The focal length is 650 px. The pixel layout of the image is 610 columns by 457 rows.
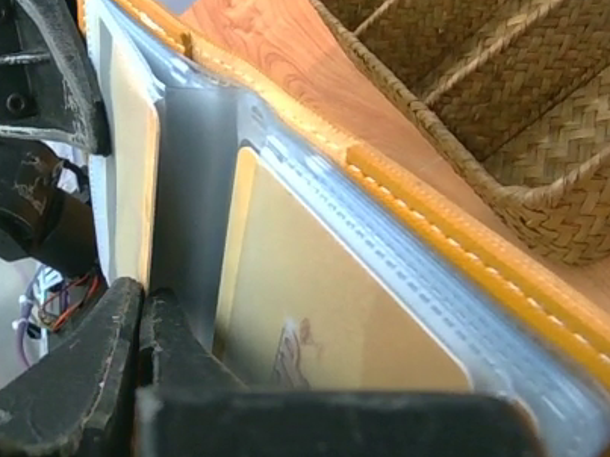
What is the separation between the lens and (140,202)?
0.13 meters

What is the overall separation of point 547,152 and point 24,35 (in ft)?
0.88

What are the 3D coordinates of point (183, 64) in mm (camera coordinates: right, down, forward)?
(-22, -30, 117)

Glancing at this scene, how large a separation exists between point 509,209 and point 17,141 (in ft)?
1.11

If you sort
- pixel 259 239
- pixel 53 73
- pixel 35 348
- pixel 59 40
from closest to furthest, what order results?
pixel 259 239 → pixel 59 40 → pixel 53 73 → pixel 35 348

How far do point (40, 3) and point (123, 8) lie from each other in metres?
0.05

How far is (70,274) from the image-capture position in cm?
52.8

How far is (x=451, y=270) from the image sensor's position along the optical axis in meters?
0.09

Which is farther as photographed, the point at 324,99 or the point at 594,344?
the point at 324,99

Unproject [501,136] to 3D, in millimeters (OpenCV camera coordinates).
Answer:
(101, -49, 371)

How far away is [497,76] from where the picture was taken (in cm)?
34.2

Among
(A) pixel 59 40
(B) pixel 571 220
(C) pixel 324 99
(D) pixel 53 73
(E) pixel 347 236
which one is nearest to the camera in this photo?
(E) pixel 347 236

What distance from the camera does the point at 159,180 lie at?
128mm

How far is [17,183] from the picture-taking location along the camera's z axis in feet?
1.46

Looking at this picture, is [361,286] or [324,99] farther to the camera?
[324,99]

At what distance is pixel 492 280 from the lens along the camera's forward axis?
0.09 meters

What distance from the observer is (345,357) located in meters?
0.11

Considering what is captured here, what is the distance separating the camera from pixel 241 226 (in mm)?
123

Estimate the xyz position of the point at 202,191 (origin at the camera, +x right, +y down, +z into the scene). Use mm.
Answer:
(-20, -7, 127)

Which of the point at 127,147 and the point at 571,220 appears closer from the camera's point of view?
the point at 127,147

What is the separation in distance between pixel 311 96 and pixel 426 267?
41.6 cm

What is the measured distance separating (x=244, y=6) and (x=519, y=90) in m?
0.34

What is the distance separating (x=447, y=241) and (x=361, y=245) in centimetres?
1.3
